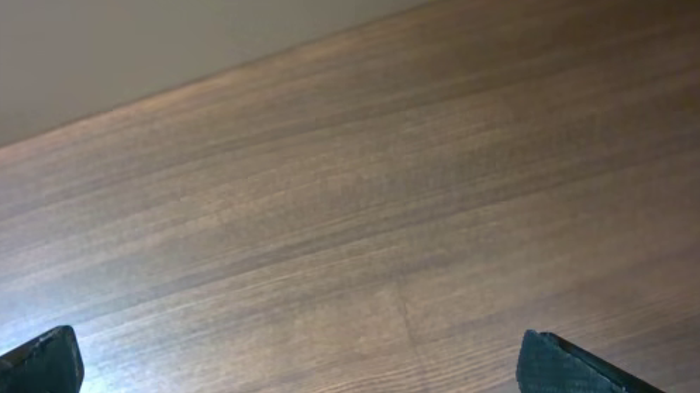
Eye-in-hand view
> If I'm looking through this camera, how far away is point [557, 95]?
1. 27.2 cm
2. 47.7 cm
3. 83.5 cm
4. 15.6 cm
2.
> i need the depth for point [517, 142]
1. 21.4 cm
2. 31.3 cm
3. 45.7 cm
3.
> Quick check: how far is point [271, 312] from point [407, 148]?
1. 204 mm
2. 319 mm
1.
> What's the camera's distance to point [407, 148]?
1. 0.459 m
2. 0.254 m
1.
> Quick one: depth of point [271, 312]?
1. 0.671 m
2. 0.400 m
2.
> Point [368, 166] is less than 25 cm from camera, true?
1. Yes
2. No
2.
